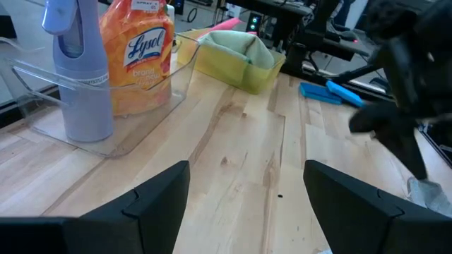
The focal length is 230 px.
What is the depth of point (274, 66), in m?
0.528
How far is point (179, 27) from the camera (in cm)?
395.9
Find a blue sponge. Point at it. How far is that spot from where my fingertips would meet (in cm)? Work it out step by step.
Where the fingertips would meet: at (249, 168), depth: about 11.0 cm
Blue sponge: at (314, 92), depth: about 61.6 cm
Ahead = object depth - fingertip depth = 61.6 - 11.0 = 50.6 cm
Right of the fingertips: about 22.4 cm
Down from the fingertips: about -11.9 cm
Total distance = sqrt(ahead^2 + right^2 + down^2) = sqrt(50.6^2 + 22.4^2 + (-11.9)^2) = 56.6 cm
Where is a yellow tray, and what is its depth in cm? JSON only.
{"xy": [217, 63], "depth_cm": 54.1}
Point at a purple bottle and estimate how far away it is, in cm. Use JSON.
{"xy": [71, 20], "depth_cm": 20.4}
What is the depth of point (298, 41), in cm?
66.1
